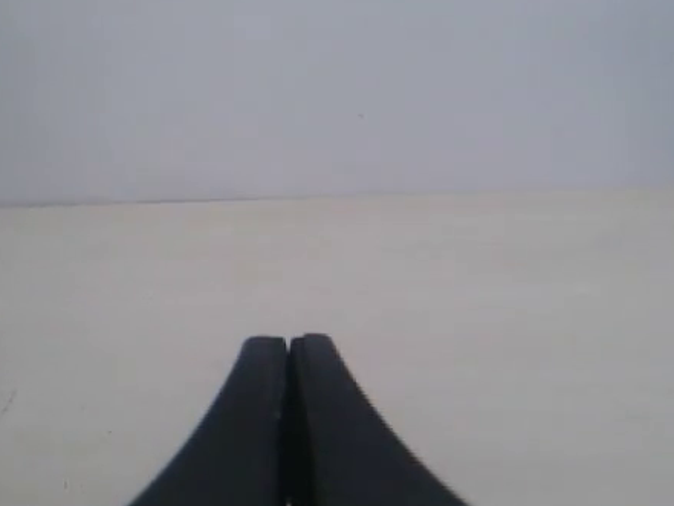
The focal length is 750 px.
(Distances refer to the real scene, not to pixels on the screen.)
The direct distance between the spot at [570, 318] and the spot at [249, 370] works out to forty-eight centimetres.
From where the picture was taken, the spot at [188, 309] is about fifty-four centimetres away.
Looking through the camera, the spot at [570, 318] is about fifty-five centimetres away.
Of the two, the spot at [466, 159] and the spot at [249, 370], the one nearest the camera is the spot at [249, 370].
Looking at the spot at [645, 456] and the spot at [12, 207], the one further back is the spot at [12, 207].
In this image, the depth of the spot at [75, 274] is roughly fifty-eight centimetres.
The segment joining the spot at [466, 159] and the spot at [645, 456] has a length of thirty-four centimetres.
